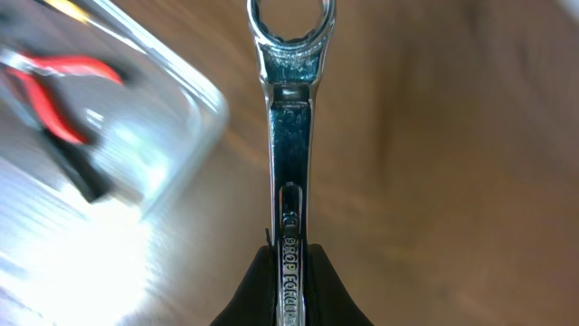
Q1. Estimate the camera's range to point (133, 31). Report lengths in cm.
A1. 26.1

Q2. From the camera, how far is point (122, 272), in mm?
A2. 292

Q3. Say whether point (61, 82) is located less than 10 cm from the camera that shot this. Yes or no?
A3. no

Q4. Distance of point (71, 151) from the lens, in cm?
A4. 26.8

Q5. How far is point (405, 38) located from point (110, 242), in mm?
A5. 358

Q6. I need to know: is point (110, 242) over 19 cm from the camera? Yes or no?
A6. yes

